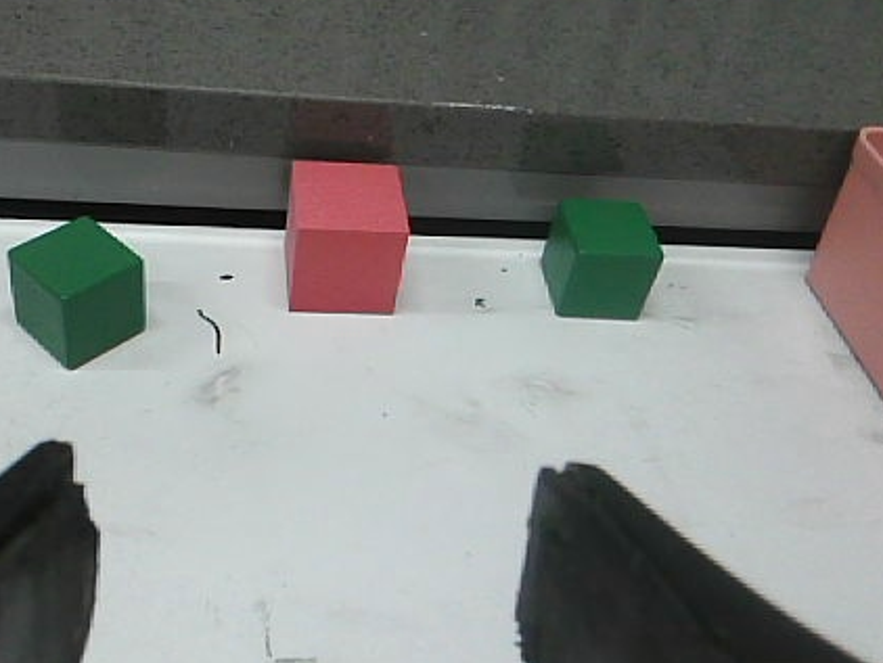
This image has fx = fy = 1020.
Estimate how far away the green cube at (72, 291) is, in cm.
54.0
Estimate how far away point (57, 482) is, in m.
0.102
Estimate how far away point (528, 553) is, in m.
0.118
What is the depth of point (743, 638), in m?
0.079
